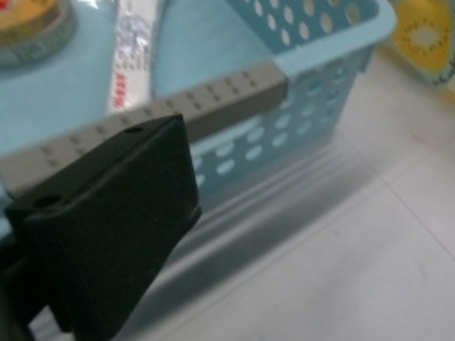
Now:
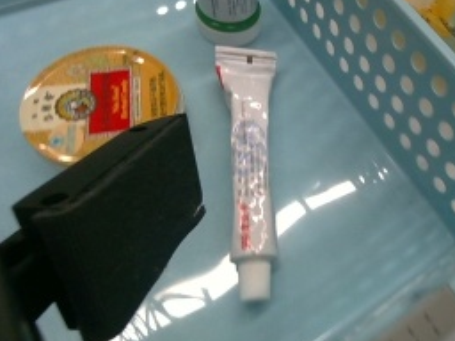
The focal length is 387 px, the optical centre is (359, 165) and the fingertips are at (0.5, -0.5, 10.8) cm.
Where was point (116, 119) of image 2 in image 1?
out of view
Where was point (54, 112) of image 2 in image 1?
out of view
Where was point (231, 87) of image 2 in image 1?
out of view
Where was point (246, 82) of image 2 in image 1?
out of view
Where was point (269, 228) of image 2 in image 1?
[146, 95]
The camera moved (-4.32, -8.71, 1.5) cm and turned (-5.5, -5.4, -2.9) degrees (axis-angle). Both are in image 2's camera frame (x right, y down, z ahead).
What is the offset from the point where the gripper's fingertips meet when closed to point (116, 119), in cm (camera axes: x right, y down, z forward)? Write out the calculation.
Match in image 1: out of view, so can't triangulate
Depth ≈ 18.3 cm
Right of the camera = (x − centre x) × depth / focal length = (116 − 359) × 18.3 / 387 = -11.5 cm
Down from the camera = (y − centre y) × depth / focal length = (119 − 165) × 18.3 / 387 = -2.2 cm
Offset = (right, down, depth) − fingertips = (-11.5, -2.2, 18.3) − (0.5, -0.5, 10.8) = (-12.0, -1.7, 7.5) cm
Would the fingertips close on that exact spot? no
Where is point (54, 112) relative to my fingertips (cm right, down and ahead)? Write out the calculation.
Match in image 1: out of view, so can't triangulate
Depth ≈ 17.9 cm
Right of the camera ≈ -14.3 cm
Down from the camera ≈ -2.5 cm
Offset = (right, down, depth) − fingertips = (-14.3, -2.5, 17.9) − (0.5, -0.5, 10.8) = (-14.8, -2.0, 7.1) cm
Would the fingertips close on that exact spot? no
